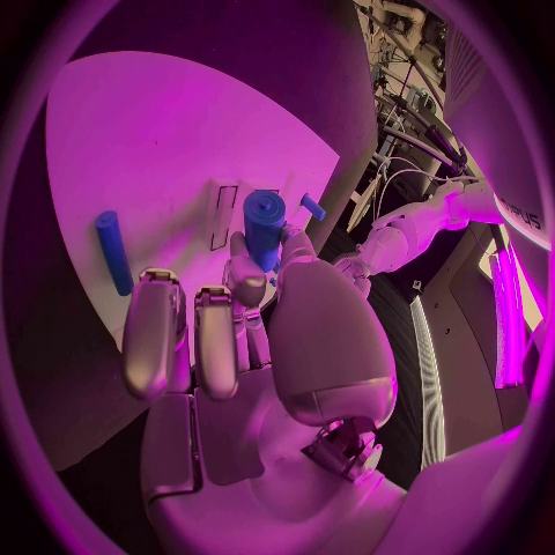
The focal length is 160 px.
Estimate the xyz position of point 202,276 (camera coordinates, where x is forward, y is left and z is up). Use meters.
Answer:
(0.173, 0.084, 0.000)

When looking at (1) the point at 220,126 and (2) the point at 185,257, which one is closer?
(1) the point at 220,126

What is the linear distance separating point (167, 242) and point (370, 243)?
38.2 cm

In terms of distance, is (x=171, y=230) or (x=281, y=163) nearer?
(x=171, y=230)

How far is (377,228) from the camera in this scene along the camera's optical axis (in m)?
0.325

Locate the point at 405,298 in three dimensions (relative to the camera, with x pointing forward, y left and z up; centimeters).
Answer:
(233.5, -252.9, -33.1)

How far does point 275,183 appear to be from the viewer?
0.177 metres

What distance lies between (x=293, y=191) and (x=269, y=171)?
0.061 m

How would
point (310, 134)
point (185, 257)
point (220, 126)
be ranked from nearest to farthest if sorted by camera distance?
point (220, 126) < point (185, 257) < point (310, 134)

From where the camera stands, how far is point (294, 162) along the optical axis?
0.583 feet

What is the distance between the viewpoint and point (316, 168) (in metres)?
0.227

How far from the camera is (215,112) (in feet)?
0.258

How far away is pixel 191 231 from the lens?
125 millimetres

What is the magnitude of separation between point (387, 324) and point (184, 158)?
225.1cm

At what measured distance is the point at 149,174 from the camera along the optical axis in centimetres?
7.0

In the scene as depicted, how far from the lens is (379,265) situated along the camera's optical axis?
1.026 feet

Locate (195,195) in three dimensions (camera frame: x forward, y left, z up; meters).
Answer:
(0.109, 0.062, 0.052)

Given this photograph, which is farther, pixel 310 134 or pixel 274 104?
pixel 310 134

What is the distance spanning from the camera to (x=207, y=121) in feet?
0.260

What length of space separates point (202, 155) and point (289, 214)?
164mm

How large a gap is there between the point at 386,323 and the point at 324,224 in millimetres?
1815

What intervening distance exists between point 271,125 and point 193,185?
84 millimetres

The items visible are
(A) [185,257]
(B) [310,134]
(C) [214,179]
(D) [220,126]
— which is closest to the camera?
(D) [220,126]
